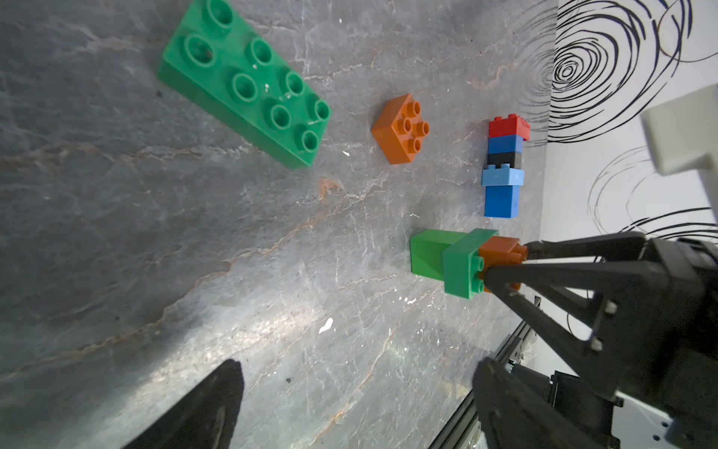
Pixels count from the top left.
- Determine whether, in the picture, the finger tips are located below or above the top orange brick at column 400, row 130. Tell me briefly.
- The finger tips appear below the top orange brick at column 400, row 130 in the picture.
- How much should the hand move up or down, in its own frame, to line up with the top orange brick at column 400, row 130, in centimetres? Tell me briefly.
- It's 6.7 centimetres up.
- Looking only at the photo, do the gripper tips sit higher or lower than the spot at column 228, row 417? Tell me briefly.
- The gripper tips are higher in the photo.
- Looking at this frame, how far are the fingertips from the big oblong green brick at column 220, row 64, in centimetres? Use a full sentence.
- The big oblong green brick at column 220, row 64 lies roughly 11.7 centimetres from the fingertips.
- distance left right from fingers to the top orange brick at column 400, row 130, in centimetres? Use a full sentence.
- The sideways correction needed to align the end effector with the top orange brick at column 400, row 130 is 2.9 centimetres right.
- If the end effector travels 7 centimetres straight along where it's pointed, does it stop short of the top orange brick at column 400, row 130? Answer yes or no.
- Yes.
